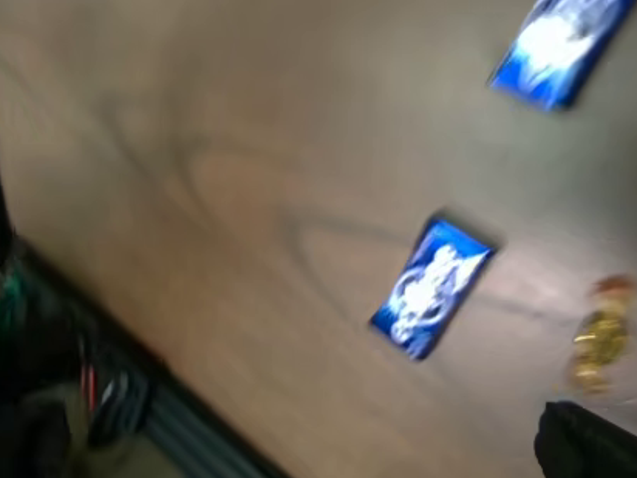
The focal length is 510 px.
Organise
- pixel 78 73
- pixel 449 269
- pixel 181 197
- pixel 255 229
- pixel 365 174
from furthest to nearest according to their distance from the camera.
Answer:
pixel 78 73 > pixel 181 197 > pixel 255 229 > pixel 365 174 > pixel 449 269

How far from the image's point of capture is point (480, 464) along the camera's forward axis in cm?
29.9

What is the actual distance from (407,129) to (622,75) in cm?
10.7

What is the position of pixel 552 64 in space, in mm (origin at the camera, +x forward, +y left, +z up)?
(233, -107, 80)

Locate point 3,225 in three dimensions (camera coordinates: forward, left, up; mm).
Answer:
(247, 156, 7)

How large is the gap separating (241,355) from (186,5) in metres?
0.259

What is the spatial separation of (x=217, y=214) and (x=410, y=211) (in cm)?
14.9

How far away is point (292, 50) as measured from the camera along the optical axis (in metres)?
0.326

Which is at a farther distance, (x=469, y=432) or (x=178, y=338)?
(x=178, y=338)

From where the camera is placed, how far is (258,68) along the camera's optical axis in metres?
0.340

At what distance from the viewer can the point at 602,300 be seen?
0.256 meters

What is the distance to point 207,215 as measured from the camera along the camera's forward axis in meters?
0.379

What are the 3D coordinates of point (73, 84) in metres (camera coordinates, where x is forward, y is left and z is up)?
(0.438, 0.214, 0.135)

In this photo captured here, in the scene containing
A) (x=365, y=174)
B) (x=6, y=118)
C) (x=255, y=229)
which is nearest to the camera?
(x=365, y=174)

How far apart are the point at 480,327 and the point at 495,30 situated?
6.31 inches

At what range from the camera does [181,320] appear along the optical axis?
408mm

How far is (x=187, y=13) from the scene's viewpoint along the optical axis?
36.4 centimetres

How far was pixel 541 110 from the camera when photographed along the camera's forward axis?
0.851 feet

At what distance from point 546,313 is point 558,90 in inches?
4.48

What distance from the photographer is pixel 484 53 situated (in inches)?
10.61

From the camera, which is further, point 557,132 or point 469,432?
point 469,432

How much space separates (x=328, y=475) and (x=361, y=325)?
11.7 cm
